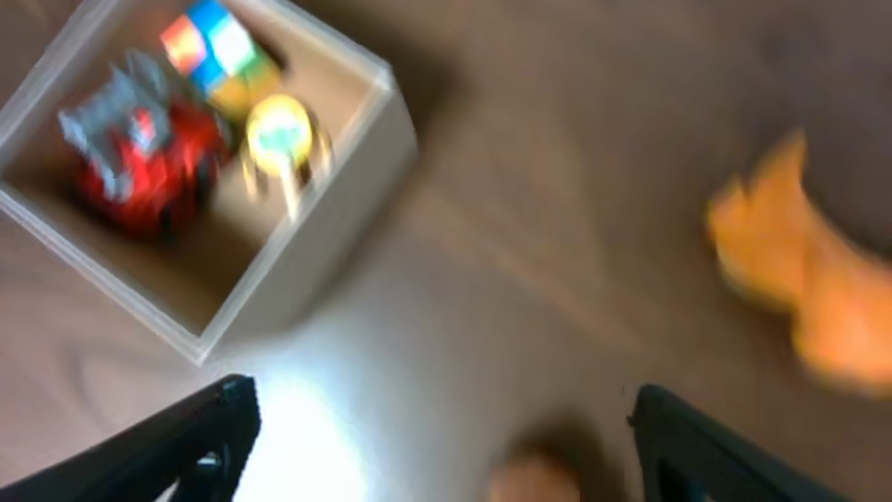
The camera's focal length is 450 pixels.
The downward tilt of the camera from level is 82 degrees.
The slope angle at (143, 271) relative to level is 88 degrees.
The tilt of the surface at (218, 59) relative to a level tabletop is 12 degrees.
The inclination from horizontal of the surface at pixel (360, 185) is 89 degrees.
